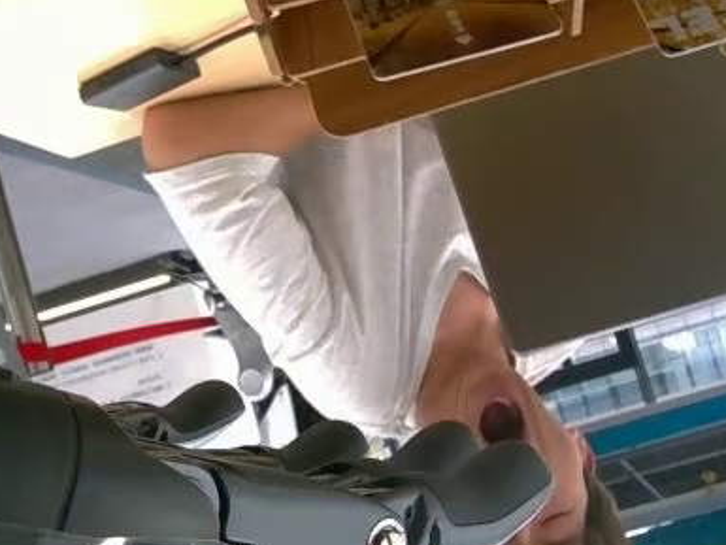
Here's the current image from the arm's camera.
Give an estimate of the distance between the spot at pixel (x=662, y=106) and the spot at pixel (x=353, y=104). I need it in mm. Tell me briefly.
Roughly 190 mm in a straight line.

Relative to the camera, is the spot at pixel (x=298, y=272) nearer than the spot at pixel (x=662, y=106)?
No.

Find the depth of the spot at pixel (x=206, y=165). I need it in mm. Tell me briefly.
Somewhere near 633 mm.

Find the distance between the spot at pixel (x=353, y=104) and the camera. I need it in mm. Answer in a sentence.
That's 284 mm.

